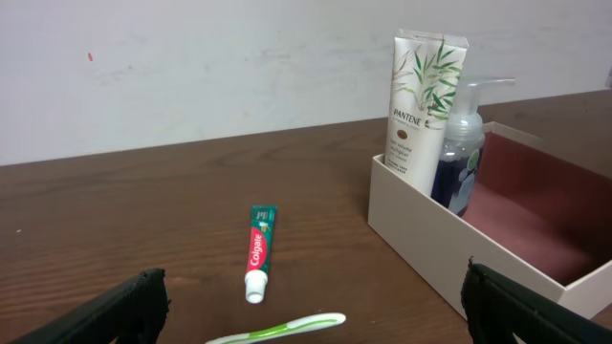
From the camera's view, to sweep the toothpaste tube near column 262, row 211 away from the gripper, do you sweep to the left? Answer: yes
Does moving the bottle near column 464, row 135 leftward, as the camera sees it, eat into the gap between it and the toothbrush near column 317, row 321? Answer: yes
Pulled directly away from the camera, would the toothbrush near column 317, row 321 lead the way ahead of the toothpaste tube near column 262, row 211? Answer: no
From the camera's view, which side of the gripper is the toothpaste tube near column 262, row 211 not on, left or right? Answer: right
Which way in the image should the toothbrush near column 317, row 321 be dragged so it ends up nearer the bottle near column 464, row 135, right or left? Answer: right
If the two were slid sideways, each keeping its distance from the camera, until they overlapped in the picture, which of the toothpaste tube near column 262, row 211 or the toothbrush near column 317, row 321 would be partly hidden? Answer: the toothpaste tube
